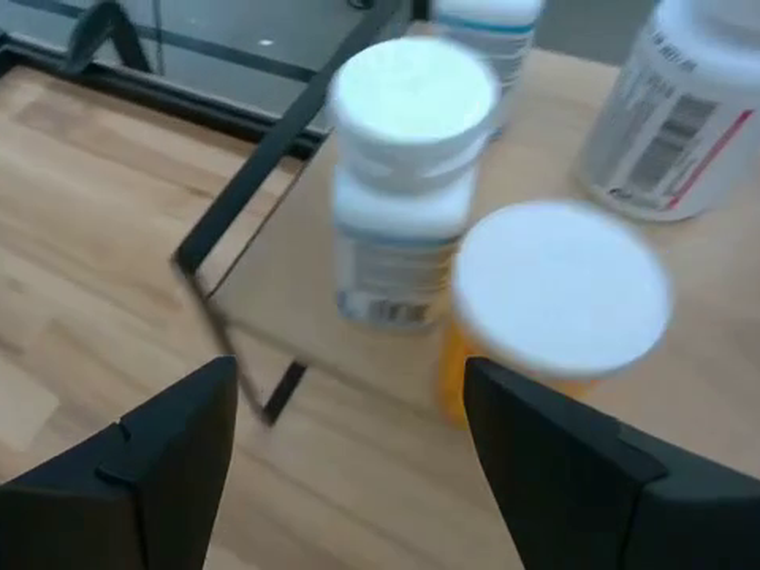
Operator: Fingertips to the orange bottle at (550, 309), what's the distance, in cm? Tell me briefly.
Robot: Close to 4.4 cm.
